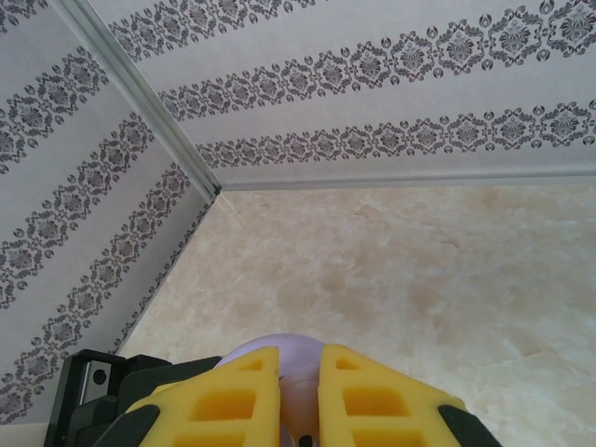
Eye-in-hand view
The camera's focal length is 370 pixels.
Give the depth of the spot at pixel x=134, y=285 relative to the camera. About 29.2 in.
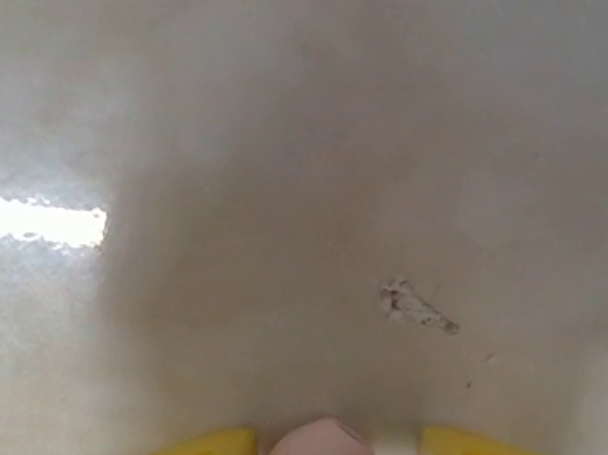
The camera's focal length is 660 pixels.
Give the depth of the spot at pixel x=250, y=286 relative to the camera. About 3.2 in.
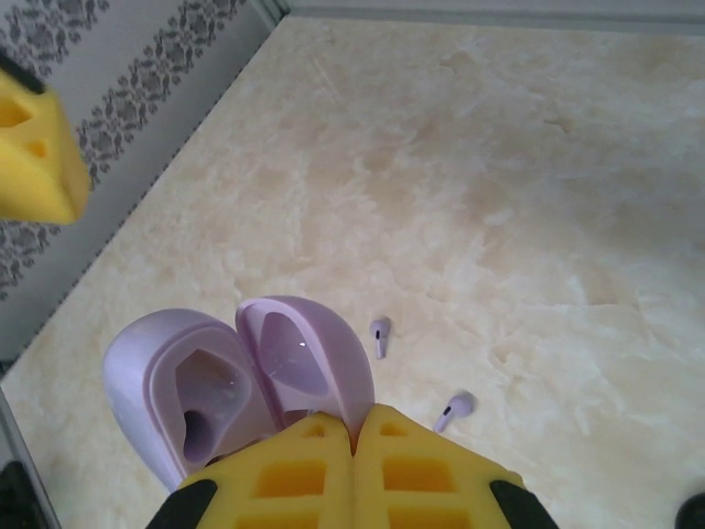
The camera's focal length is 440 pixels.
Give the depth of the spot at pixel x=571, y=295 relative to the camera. About 12.7 in.
